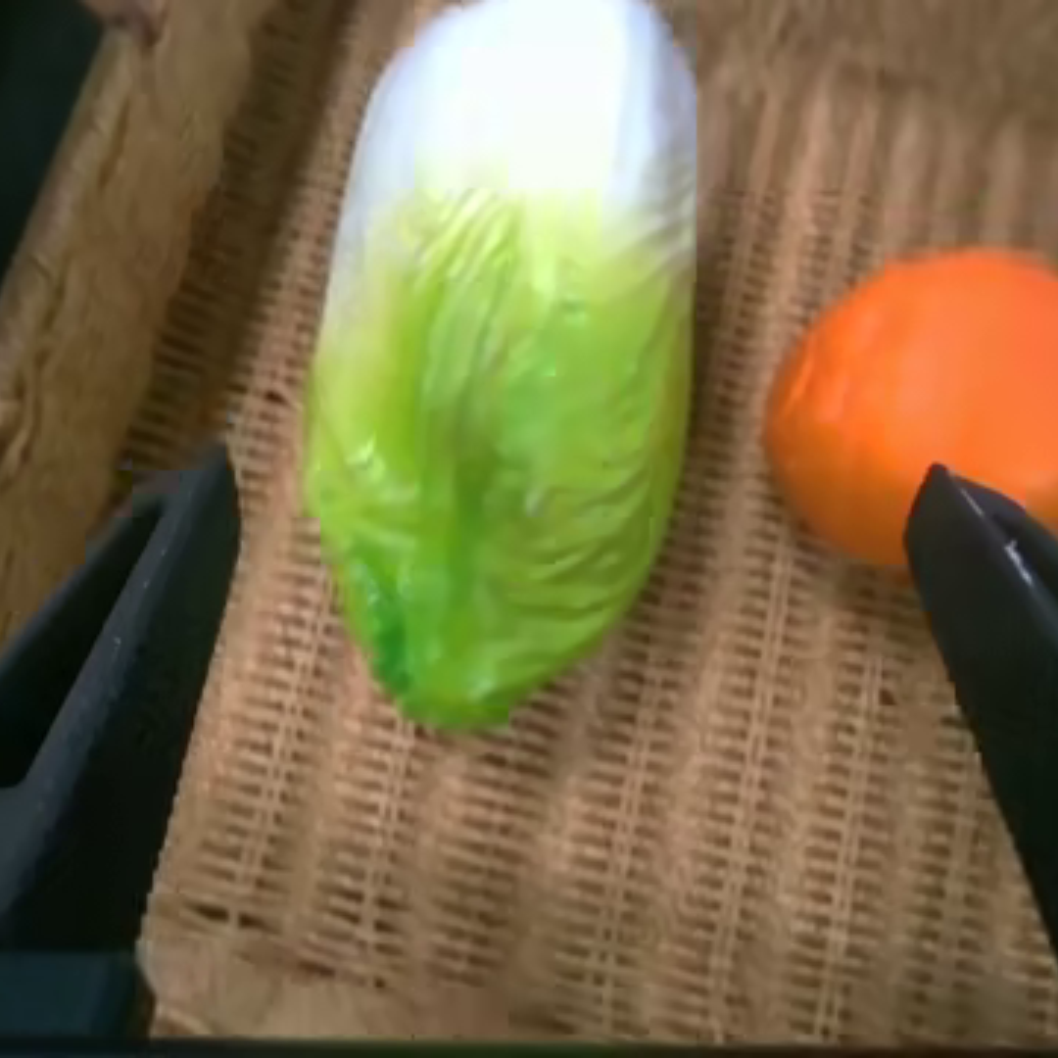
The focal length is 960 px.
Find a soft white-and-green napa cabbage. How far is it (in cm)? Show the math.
Location: (498, 395)
Edge pixels: (316, 355), (689, 368)
Size in pixels = √((689 - 316)² + (368 - 355)²) = 373 px
Actual size ≈ 8.1 cm
Distance = focal length · actual size / size in pixels = 960 · 8.1 / 373 = 20.8 cm
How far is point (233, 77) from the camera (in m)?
0.26
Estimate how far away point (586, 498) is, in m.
0.19
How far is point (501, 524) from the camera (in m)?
0.19
